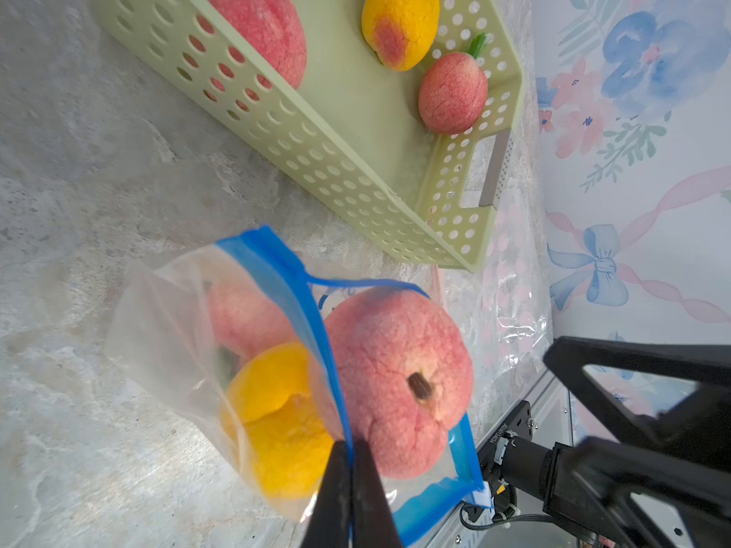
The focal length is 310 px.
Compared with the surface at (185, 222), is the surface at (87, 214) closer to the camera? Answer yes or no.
Yes.
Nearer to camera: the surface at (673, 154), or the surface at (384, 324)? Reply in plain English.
Of the surface at (673, 154) and the surface at (384, 324), the lower depth value goes to the surface at (384, 324).
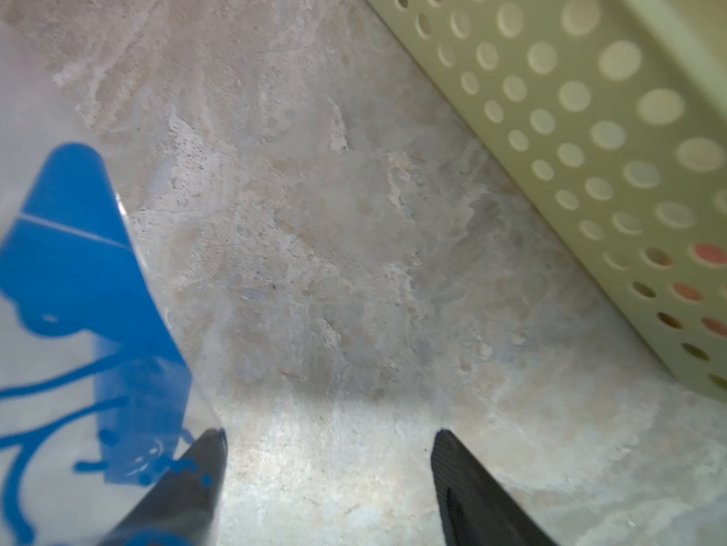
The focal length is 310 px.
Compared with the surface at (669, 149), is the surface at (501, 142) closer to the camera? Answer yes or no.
No.
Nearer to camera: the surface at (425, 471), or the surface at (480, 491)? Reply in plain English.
Of the surface at (425, 471) and the surface at (480, 491), the lower depth value goes to the surface at (480, 491).
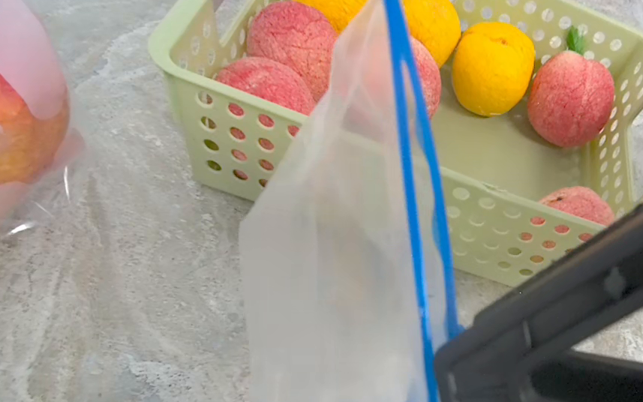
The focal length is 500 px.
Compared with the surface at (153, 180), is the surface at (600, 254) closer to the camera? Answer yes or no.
Yes.
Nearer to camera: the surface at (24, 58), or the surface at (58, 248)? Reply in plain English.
Of the surface at (24, 58) and the surface at (58, 248), the lower depth value goes to the surface at (24, 58).
